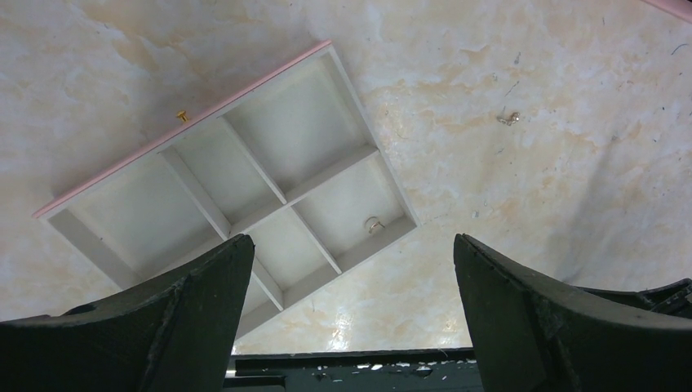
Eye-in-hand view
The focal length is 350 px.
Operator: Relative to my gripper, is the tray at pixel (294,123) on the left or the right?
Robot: Left
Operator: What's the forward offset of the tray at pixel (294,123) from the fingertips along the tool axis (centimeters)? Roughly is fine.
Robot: 13 centimeters
